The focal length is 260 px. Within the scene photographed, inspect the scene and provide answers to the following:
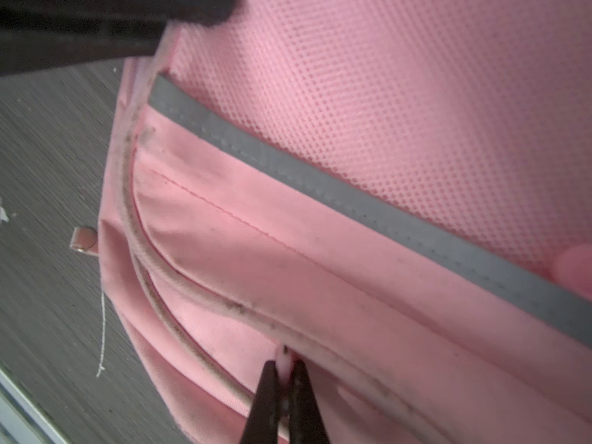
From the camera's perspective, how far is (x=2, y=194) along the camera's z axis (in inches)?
7.65

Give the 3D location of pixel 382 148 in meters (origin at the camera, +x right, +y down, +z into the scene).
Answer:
(0.023, -0.018, 0.069)

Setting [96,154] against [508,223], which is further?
[96,154]

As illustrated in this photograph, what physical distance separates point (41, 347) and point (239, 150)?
0.875 ft

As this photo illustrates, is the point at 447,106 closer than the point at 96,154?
Yes

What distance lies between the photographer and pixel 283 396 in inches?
2.98

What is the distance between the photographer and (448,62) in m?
0.06

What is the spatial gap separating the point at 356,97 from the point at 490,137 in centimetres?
3.3

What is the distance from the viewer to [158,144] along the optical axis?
78mm

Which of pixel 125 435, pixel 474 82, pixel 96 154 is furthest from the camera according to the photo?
pixel 125 435

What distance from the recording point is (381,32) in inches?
2.55

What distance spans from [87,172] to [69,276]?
0.263 ft

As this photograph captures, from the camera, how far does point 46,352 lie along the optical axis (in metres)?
0.21

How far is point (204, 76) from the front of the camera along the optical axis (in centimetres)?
7.1

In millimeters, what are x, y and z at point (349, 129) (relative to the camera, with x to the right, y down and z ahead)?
(14, -23, 70)

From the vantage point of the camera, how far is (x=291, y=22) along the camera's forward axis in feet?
0.22

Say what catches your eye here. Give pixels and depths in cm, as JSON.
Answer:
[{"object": "grey reflective strip", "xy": [370, 200], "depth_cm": 7.3}]
